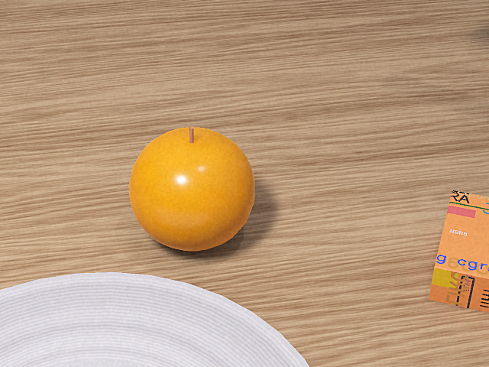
**Does the surface at (458, 255) lie beyond 40 centimeters of the camera? Write 1 for yes and 0 for no.**
1

**depth of the surface at (483, 245)
I need it in cm.**
60.9 centimeters

**Please give distance of the surface at (92, 157) from the surface at (458, 255). I need it in cm.**
25.4 centimeters

